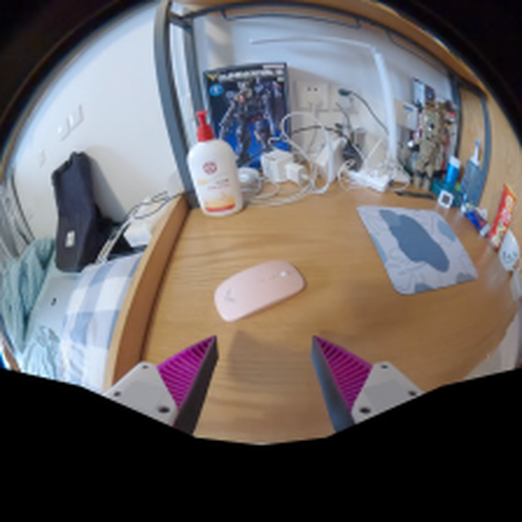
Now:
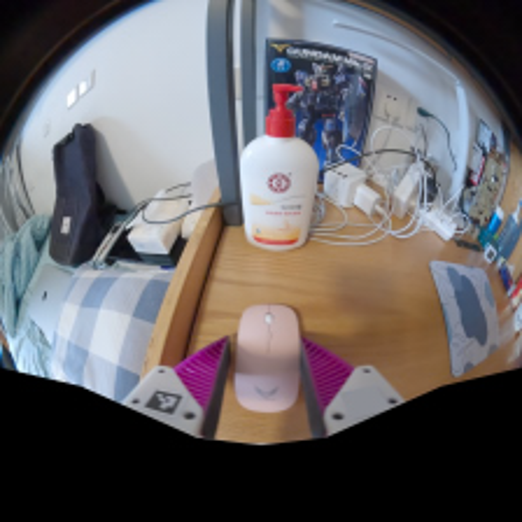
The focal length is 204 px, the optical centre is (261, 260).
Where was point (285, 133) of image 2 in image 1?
[208, 137]
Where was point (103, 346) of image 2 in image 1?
[106, 302]
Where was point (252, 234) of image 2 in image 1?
[204, 206]
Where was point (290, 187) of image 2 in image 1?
[217, 169]
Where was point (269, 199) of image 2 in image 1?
[207, 179]
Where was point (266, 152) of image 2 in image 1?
[199, 151]
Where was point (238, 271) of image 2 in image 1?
[198, 232]
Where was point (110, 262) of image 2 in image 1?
[111, 258]
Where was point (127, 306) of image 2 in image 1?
[124, 272]
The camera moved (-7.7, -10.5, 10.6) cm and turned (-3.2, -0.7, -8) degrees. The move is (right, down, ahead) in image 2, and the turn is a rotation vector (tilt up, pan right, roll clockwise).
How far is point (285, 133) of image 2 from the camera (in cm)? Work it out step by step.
Match in image 1: (208, 137)
Lens distortion: too large to triangulate
Depth ≈ 16.3 cm
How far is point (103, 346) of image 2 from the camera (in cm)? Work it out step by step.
Match in image 1: (106, 302)
Lens distortion: too large to triangulate
Depth ≈ 21.1 cm
